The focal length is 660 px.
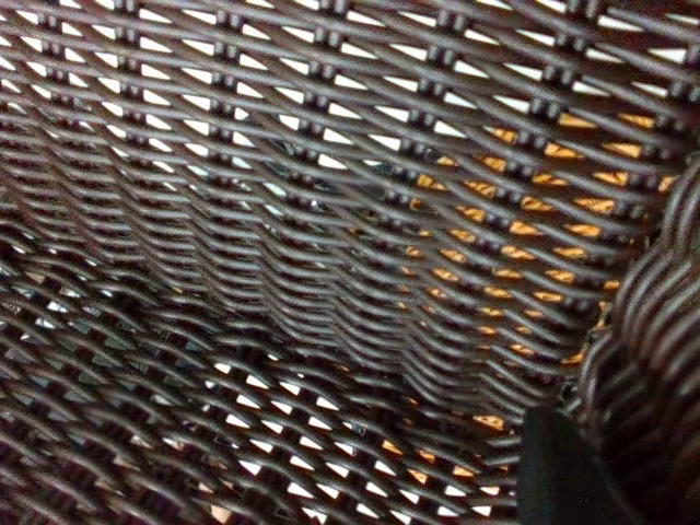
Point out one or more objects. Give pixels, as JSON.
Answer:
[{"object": "weave", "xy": [547, 208]}]

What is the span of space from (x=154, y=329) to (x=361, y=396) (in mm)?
73

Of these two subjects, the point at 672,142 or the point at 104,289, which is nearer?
the point at 672,142

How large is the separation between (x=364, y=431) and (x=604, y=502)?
10.9 centimetres

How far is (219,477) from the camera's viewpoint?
0.189m

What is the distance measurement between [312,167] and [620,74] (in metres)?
0.073

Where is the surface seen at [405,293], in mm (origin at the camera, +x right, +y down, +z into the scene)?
(16, 7, 176)

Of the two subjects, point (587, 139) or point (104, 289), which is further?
point (104, 289)

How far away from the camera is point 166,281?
219mm

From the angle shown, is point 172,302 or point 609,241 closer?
point 609,241

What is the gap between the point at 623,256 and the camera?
147mm

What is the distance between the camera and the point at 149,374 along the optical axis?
21.0 centimetres

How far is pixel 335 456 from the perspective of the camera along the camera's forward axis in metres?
0.192

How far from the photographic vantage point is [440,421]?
191 millimetres

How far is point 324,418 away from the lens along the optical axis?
19.9 centimetres

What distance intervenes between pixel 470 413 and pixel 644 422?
0.073 m

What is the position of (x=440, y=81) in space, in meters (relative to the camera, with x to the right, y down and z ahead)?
(0.021, -0.041, 0.145)

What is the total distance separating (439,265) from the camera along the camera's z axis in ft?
0.550
